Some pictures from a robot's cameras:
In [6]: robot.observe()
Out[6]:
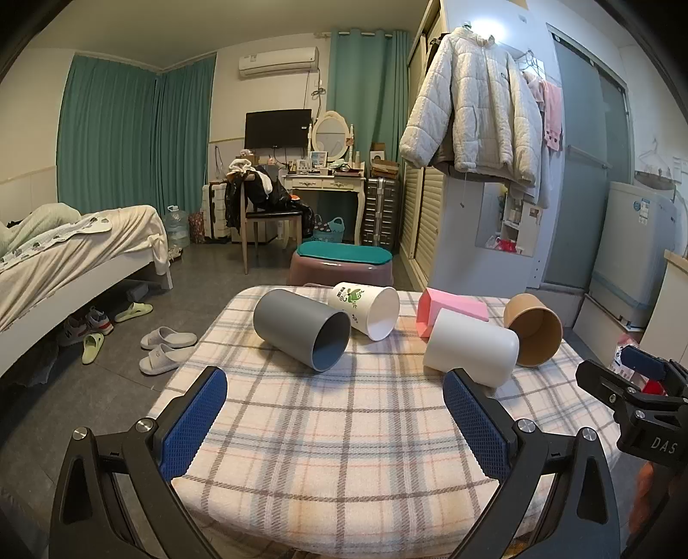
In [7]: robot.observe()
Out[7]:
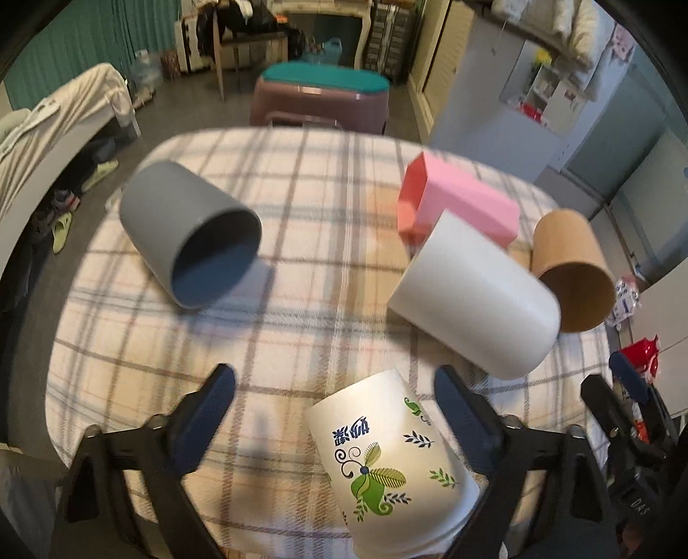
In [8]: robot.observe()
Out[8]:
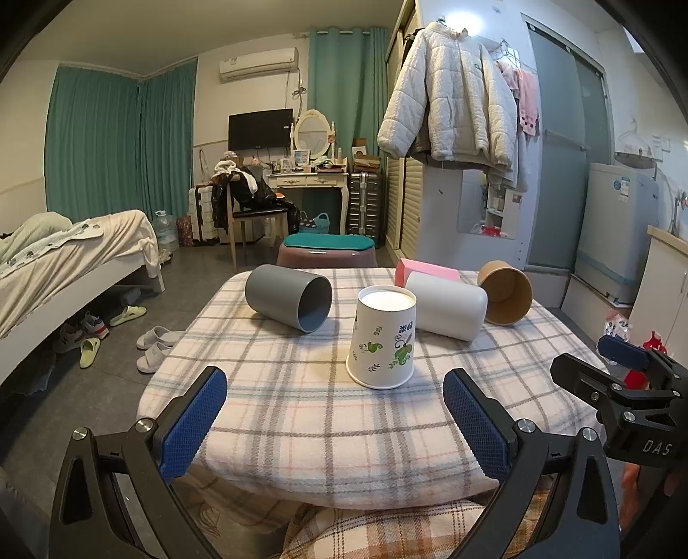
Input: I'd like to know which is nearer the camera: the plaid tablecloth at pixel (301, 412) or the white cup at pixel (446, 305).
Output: Closer: the plaid tablecloth
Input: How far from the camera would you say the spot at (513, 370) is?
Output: 9.7 in from the camera.
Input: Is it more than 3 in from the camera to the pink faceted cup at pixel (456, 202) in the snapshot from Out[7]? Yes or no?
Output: yes
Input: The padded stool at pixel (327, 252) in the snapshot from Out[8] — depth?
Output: Around 32.1 in.
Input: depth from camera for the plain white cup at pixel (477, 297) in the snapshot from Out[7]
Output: 4.8 in or so.
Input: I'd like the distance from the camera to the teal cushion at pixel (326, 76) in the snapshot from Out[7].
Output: Depth: 18.5 in.
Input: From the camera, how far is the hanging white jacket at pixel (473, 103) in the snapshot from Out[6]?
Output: Close to 29.3 in.
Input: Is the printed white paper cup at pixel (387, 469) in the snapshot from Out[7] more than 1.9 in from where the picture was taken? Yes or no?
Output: yes
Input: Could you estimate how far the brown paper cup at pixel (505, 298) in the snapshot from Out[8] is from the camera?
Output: The depth is 15.0 in.
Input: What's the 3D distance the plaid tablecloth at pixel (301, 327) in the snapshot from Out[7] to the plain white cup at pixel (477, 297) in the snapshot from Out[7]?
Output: I get 4.2 in.
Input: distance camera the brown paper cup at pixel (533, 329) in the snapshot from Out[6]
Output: It's 12.8 in away.
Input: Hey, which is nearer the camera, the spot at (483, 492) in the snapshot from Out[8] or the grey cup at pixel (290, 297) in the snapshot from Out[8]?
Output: The spot at (483, 492) in the snapshot from Out[8] is in front.
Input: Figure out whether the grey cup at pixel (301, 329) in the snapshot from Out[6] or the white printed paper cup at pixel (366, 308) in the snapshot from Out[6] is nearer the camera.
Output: The grey cup, by the look of it.
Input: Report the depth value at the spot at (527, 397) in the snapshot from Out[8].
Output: 8.1 in from the camera.
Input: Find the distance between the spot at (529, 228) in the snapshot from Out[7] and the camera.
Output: Estimated at 9.5 in.
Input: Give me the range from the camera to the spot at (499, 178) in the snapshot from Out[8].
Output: Somewhere near 41.5 in.
